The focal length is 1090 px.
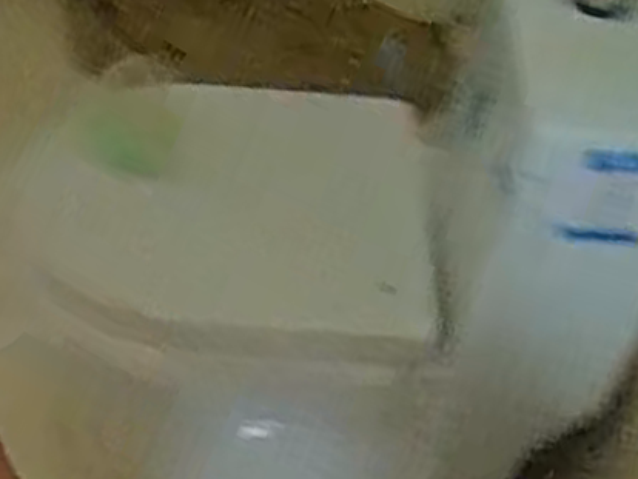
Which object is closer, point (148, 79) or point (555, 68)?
point (555, 68)

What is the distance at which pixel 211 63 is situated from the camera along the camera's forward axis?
3.995 feet

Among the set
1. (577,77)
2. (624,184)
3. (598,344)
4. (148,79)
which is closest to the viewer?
(624,184)

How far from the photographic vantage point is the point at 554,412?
3.582 ft

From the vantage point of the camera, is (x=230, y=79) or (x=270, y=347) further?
(x=230, y=79)

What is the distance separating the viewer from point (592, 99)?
2.970 ft

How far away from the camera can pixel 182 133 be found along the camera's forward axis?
1.198m

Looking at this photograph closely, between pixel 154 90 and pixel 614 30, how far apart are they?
539 millimetres

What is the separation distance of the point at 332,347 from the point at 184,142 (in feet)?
0.969

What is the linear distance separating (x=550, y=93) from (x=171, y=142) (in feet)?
1.436

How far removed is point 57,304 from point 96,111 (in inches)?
8.85

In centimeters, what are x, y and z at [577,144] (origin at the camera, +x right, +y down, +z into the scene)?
(19.1, -7.2, 82.3)

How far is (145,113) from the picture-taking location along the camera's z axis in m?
1.175

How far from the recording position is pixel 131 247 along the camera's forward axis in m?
1.140

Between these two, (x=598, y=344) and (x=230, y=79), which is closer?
(x=598, y=344)

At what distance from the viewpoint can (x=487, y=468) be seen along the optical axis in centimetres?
115.9

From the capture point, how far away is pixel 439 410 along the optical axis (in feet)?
3.746

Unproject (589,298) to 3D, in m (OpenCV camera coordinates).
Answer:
(0.236, 0.050, 0.981)

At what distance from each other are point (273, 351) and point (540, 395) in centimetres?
26.2

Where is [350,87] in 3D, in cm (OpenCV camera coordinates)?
(3.4, -16.7, 118.6)

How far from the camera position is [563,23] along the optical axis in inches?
35.67

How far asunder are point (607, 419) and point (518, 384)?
8.7 centimetres

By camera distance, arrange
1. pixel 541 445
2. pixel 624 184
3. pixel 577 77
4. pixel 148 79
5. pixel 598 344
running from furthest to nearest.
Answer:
1. pixel 148 79
2. pixel 541 445
3. pixel 598 344
4. pixel 577 77
5. pixel 624 184
